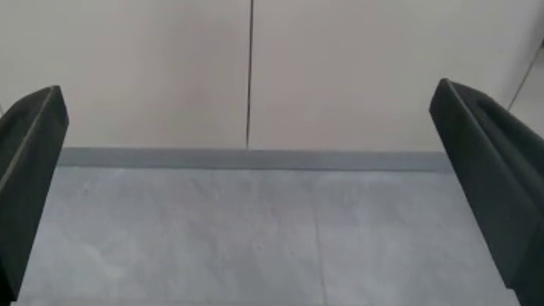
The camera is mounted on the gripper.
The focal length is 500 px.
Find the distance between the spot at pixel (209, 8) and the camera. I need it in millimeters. ~625 mm.
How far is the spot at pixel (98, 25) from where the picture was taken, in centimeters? ~63.3 cm.
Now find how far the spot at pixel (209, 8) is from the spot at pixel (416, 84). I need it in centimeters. ~31.8 cm.
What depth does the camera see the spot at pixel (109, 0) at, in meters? ~0.607 m.
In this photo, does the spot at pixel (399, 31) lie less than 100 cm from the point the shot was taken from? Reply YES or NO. YES.
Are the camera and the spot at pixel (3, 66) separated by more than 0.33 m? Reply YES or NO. YES.
